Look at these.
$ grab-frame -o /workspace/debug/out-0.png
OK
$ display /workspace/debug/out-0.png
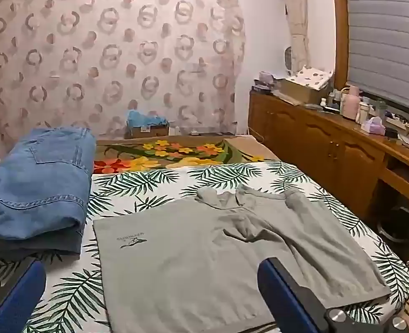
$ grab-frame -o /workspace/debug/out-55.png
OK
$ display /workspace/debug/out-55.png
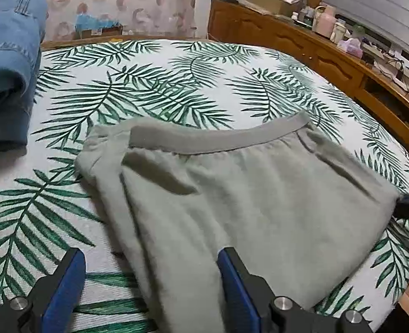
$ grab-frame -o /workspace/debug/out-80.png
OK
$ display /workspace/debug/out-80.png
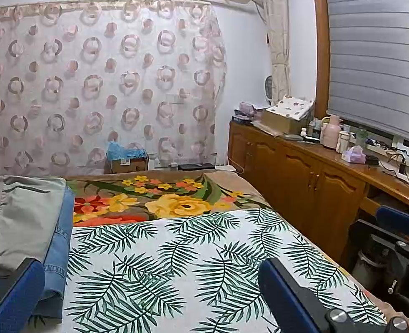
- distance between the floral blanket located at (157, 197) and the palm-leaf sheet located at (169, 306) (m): 0.96
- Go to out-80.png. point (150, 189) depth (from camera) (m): 1.38
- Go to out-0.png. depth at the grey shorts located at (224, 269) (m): 0.32
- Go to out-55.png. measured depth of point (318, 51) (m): 1.37
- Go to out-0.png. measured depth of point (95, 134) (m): 2.06
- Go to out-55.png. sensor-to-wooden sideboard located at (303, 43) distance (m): 1.45
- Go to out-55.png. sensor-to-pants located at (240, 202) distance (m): 0.15
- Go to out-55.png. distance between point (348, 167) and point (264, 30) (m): 1.81
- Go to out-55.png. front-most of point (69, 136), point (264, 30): point (69, 136)
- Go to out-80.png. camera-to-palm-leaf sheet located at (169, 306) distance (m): 0.34
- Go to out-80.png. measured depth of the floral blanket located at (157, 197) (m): 1.28
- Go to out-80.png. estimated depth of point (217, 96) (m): 2.35
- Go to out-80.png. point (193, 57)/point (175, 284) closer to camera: point (175, 284)
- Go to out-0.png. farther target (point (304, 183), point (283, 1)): point (283, 1)
